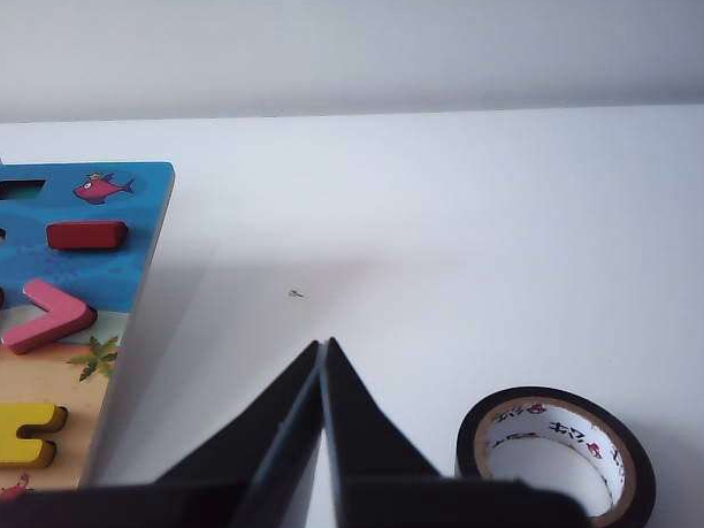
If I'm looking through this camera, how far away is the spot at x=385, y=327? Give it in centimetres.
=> 26.9
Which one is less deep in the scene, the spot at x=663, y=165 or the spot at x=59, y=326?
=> spot at x=59, y=326
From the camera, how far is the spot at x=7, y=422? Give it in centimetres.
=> 19.5
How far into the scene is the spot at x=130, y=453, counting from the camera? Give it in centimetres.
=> 21.2
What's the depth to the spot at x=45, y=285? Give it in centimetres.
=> 23.4
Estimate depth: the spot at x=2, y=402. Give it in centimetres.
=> 20.7
